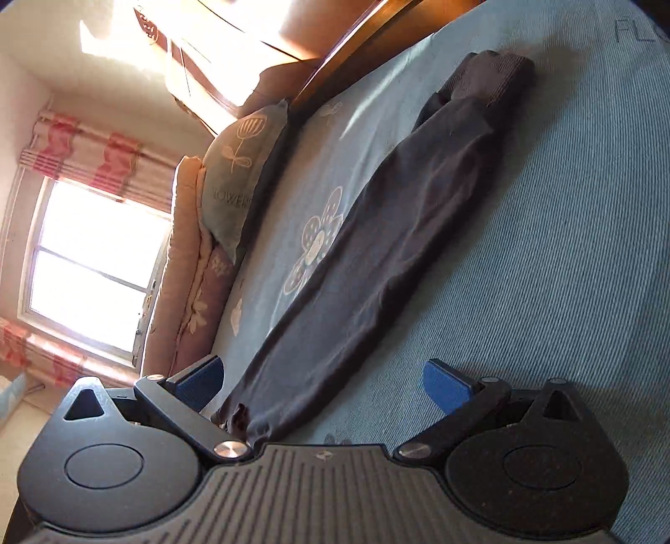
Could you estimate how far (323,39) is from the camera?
0.396m

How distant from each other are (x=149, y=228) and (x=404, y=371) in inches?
103.66

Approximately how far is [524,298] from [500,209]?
0.050 metres

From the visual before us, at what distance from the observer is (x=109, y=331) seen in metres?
2.377

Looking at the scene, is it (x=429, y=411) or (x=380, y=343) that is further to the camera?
(x=380, y=343)

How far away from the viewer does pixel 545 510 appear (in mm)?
32

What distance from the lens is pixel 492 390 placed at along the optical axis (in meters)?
0.079

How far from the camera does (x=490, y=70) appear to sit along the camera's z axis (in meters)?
0.129

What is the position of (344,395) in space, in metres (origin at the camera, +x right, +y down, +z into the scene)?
(0.015, 0.079, 0.220)

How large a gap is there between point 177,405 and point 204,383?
1.76 inches

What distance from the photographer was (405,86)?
282 mm

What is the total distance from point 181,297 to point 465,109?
959mm

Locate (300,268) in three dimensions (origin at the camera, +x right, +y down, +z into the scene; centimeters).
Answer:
(-3.2, -2.6, 41.6)

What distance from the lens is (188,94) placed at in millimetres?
1051

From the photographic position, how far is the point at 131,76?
3.782 feet

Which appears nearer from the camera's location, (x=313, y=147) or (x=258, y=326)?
(x=258, y=326)

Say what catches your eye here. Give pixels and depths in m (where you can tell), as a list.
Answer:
- pillow (241,175): 0.739 m
- bright curtained window (96,259)

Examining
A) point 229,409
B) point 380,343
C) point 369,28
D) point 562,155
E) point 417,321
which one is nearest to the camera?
point 562,155
